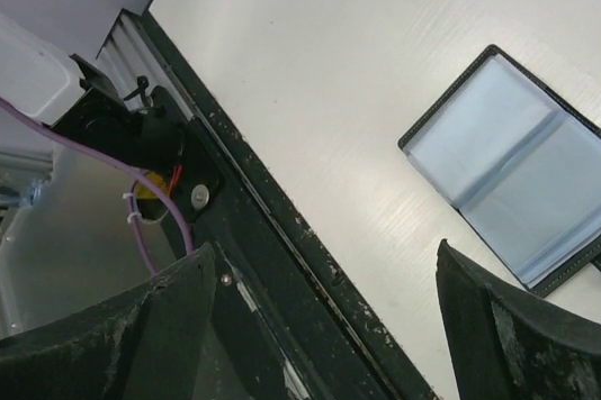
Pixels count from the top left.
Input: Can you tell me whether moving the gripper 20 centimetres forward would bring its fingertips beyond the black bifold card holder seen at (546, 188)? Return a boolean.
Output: true
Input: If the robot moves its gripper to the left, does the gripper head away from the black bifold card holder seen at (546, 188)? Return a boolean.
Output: true
